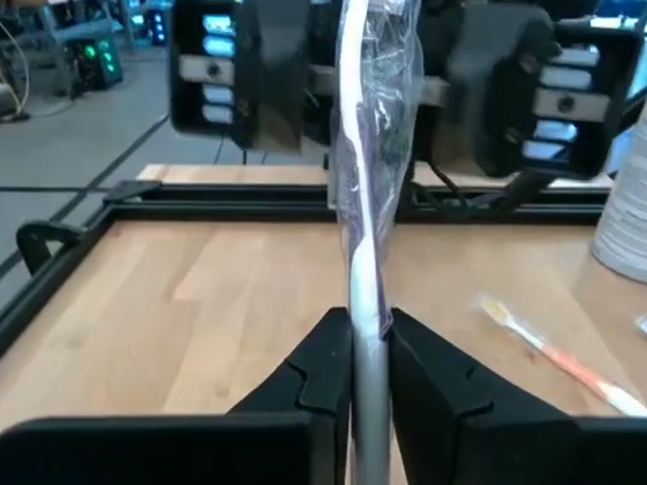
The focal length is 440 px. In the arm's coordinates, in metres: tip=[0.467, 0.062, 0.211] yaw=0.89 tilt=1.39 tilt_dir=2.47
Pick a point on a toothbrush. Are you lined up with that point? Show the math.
Toothbrush: pixel (619, 398)
Where the gripper would land if it went straight down: (364, 322)
Error right in the picture ≈ 0.209 m
Error up in the picture ≈ 0.145 m, after correcting for the viewing angle (in raw pixels, the point is below the landing spot)
Picture right, in the arm's axes = (cos(yaw), sin(yaw)) = (cos(0.89), sin(0.89)) = (0.629, 0.777)
Picture up, in the arm's axes = (-sin(yaw), cos(yaw)) = (-0.777, 0.629)
Move = error right · picture right + error up · picture up = 0.209 · (0.629, 0.777) + 0.145 · (-0.777, 0.629) = (0.019, 0.254) m
Target = tip + move = (0.467, 0.062) + (0.019, 0.254) = (0.486, 0.316) m
Distance to move = √(0.019² + 0.254²) = 0.255 m
Lined up (within 0.02 m)? 0.255 ≥ 0.02, so no
